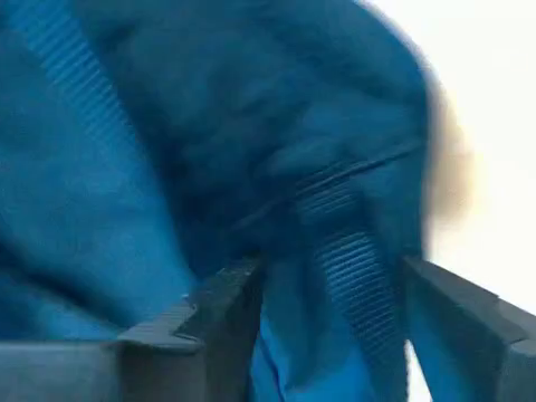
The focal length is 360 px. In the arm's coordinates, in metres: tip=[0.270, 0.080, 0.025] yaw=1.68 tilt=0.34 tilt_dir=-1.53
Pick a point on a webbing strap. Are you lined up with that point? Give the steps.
Webbing strap: at (352, 268)
Going straight down, the gripper lands at: (332, 267)
Offset right in the picture ≈ 0.005 m
Offset up in the picture ≈ -0.001 m
Picture right, in the arm's axes = (cos(yaw), sin(yaw)) = (cos(1.68), sin(1.68)) = (-0.109, 0.994)
Picture up, in the arm's axes = (-sin(yaw), cos(yaw)) = (-0.994, -0.109)
Move = offset right × picture right + offset up × picture up = 0.005 × (-0.109, 0.994) + (-0.001) × (-0.994, -0.109) = (0.000, 0.005) m
Target = tip + move = (0.270, 0.080) + (0.000, 0.005) = (0.270, 0.085) m
Length of the move = √(0.000² + 0.005²) = 0.005 m
Lined up (within 0.02 m)? 0.005 < 0.02, so yes
